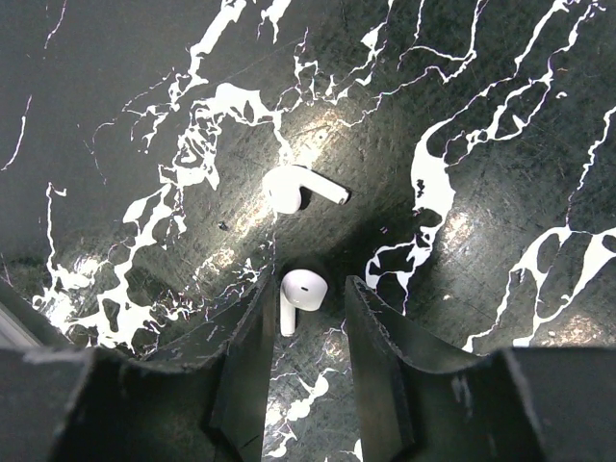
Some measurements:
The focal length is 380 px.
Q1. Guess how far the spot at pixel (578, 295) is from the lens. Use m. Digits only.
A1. 0.134

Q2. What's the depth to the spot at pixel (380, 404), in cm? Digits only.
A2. 7.2

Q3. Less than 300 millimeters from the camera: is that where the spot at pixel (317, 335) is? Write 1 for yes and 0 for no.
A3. 1

